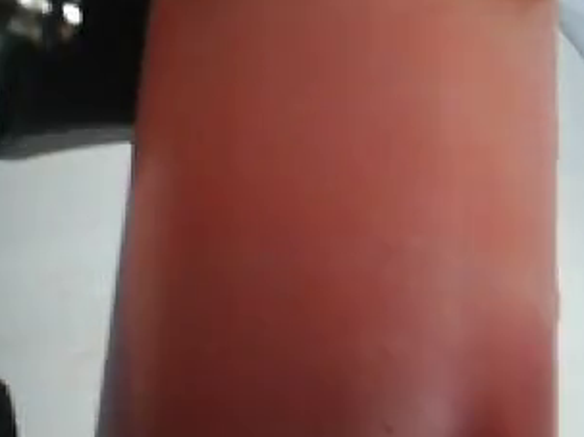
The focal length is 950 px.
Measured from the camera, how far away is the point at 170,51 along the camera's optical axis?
106mm

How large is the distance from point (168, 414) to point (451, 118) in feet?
0.14

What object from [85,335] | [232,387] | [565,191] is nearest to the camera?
[232,387]

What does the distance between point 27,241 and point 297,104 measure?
0.24 m

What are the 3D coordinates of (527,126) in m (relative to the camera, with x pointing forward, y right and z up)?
(0.108, 0.027, 0.011)

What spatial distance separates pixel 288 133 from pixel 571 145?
42.1 centimetres

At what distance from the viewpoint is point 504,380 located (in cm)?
10.3

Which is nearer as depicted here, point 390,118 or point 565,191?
point 390,118

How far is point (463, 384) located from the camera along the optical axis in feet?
0.33

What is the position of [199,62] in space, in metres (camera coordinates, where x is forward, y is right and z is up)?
(0.102, -0.010, 0.017)

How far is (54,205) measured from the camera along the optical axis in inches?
13.30

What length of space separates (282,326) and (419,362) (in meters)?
0.01

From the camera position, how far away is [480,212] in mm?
102

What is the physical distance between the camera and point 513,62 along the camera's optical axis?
10.7cm

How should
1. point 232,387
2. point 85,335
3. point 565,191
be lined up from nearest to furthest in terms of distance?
point 232,387 → point 85,335 → point 565,191

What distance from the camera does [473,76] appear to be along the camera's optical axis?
103mm

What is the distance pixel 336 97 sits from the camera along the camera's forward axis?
9.8 cm

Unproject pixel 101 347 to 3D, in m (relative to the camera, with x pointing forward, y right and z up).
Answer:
(0.311, -0.062, -0.042)

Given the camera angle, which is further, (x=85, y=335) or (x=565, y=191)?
(x=565, y=191)

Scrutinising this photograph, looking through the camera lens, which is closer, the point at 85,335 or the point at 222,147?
the point at 222,147

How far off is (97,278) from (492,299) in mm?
241

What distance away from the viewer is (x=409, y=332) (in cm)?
9.7

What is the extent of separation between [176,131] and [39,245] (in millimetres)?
235
